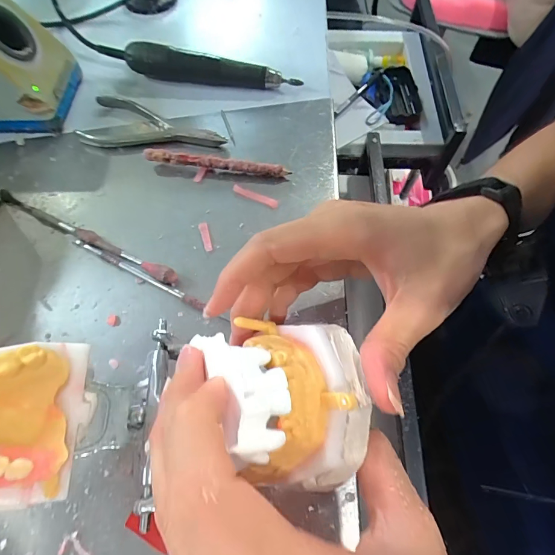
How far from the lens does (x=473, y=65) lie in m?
1.429

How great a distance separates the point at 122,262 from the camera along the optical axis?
0.254 metres

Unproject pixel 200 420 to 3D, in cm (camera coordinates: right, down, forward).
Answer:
(-2.1, 3.9, 9.5)

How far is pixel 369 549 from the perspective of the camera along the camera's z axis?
0.354 ft

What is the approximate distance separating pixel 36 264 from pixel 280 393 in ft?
0.762

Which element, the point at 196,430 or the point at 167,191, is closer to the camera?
the point at 196,430

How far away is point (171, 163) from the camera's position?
0.295 meters

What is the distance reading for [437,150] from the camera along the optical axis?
1.670ft

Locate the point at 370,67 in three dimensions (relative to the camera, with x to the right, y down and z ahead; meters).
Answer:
(0.153, -0.348, 0.579)

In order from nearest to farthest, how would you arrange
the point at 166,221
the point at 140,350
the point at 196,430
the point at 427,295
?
1. the point at 196,430
2. the point at 427,295
3. the point at 140,350
4. the point at 166,221

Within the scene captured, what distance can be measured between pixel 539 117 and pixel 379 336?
47.83 inches

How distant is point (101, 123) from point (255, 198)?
0.580 feet

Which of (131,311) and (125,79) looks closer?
(131,311)

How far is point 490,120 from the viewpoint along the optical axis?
3.300 ft

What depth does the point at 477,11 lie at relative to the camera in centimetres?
109.4

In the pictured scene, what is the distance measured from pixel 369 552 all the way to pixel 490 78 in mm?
1901

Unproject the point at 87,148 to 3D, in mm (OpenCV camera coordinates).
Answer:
(-170, -116, 314)

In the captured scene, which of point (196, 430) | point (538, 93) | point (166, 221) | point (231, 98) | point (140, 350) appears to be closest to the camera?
point (196, 430)

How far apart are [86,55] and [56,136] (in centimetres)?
11.7

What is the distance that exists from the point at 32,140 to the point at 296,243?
29.9 centimetres

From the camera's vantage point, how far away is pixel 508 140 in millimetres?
1104

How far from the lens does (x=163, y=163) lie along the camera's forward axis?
0.972 ft

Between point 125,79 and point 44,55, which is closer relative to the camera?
point 44,55
